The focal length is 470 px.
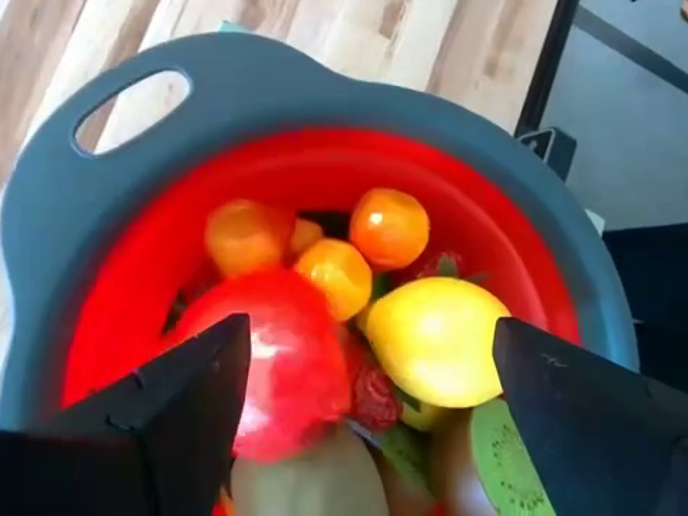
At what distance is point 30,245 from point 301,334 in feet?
0.253

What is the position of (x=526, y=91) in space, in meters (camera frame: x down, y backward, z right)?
(-0.155, -0.437, 0.169)

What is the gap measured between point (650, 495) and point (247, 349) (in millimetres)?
78

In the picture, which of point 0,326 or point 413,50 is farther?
point 413,50

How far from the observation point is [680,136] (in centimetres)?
161.8

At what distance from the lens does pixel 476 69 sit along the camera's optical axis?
1.383 feet

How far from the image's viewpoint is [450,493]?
0.558 feet

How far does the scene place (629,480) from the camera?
67 millimetres

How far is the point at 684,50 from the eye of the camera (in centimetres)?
163.0

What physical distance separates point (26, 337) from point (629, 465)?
13.3cm

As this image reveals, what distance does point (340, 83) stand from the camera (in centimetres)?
14.2

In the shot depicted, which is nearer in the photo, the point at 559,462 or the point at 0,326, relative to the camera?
the point at 559,462

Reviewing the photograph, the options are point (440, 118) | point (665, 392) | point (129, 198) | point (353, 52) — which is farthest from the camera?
point (353, 52)

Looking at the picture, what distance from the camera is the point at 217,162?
0.141m

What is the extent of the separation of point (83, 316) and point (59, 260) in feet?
0.060

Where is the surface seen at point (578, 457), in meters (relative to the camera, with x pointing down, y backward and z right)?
(0.034, -0.078, 0.039)

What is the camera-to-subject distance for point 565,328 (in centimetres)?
18.1
